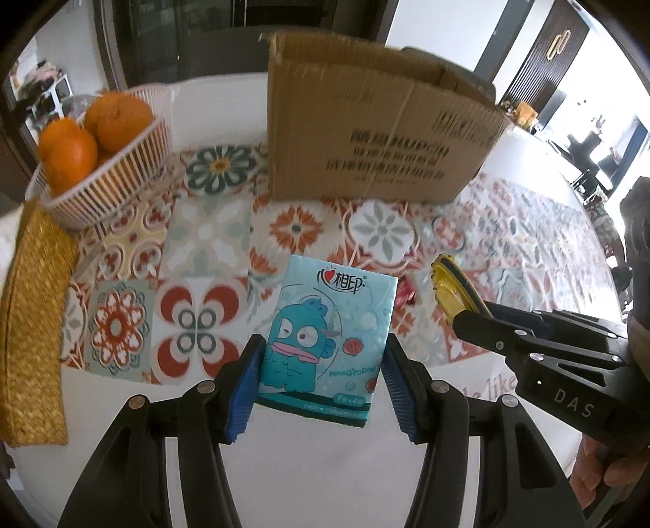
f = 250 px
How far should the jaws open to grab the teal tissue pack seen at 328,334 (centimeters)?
about 4.9 centimeters

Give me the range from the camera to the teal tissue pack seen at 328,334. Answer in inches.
about 4.0 inches

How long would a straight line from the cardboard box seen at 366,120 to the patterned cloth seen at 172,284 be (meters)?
about 0.222 meters

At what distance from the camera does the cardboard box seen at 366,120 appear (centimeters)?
about 16.8 centimeters

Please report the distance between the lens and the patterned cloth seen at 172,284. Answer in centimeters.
about 20.4 centimeters

